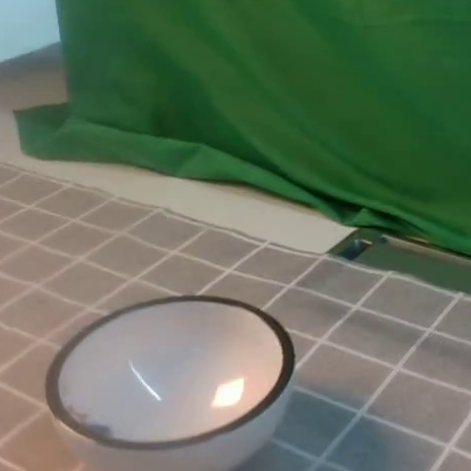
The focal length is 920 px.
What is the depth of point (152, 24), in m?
0.706
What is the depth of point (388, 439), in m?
0.445
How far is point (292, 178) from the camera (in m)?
0.671
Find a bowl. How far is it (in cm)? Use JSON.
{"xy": [167, 393], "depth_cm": 45.0}
